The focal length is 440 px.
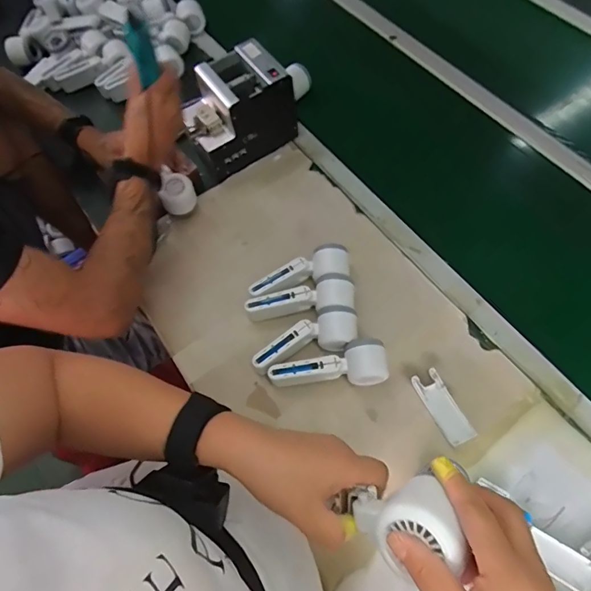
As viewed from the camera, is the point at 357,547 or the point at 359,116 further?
the point at 359,116

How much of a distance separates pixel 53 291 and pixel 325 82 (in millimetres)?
780

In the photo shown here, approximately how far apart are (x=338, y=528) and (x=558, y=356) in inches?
28.77

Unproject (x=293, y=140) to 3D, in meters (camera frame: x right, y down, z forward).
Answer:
(-0.004, -0.288, 0.813)

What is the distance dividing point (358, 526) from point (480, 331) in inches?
16.32

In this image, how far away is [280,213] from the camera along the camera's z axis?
0.752 meters

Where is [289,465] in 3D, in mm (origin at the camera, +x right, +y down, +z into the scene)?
(-4, 125, 320)

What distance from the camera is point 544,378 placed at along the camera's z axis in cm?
61.9

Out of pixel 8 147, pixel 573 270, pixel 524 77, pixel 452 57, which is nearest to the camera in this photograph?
pixel 8 147

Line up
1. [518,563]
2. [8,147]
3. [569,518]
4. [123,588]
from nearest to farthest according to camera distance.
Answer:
[123,588], [518,563], [569,518], [8,147]

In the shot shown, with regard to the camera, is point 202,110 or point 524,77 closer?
point 202,110

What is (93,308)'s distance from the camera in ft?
1.903

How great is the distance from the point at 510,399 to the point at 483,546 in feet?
1.307

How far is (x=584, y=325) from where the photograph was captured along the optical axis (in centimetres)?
84.5

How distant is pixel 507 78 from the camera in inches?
68.34

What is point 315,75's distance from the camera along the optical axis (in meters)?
1.017

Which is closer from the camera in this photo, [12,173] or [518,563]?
[518,563]

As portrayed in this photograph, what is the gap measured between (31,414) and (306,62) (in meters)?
0.980

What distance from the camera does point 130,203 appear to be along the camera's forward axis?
1.996 ft

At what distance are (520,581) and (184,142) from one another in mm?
813

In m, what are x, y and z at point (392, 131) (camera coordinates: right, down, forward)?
(0.267, -0.452, 1.198)

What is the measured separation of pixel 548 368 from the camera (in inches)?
24.64

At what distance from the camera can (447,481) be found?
0.292m
